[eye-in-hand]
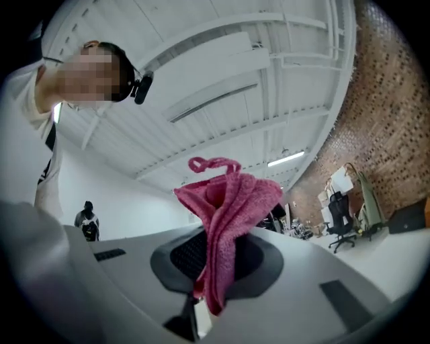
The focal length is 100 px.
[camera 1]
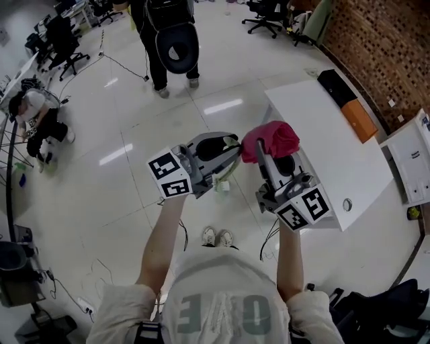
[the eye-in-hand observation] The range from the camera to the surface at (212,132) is 2.06 metres.
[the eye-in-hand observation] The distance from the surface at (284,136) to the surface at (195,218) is 5.36 metres.
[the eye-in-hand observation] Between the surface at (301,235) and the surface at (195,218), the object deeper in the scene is the surface at (195,218).
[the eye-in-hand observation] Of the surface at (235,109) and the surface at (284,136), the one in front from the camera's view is the surface at (235,109).
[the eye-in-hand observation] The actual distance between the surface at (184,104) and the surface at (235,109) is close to 0.91 metres.
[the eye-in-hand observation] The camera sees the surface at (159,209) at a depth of 3.38 metres.
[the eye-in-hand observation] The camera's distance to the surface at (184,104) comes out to 1.22 metres.
